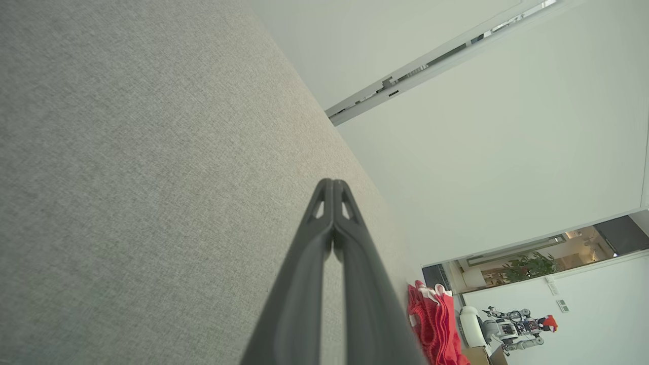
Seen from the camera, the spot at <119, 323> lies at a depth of 5 inches.
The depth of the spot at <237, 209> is 8 inches.
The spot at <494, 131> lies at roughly 36 inches from the camera.
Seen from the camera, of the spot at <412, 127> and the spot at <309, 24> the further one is the spot at <412, 127>.
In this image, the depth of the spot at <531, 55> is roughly 29 inches.
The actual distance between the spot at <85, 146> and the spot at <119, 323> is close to 4 inches.
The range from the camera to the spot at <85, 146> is 5 inches.
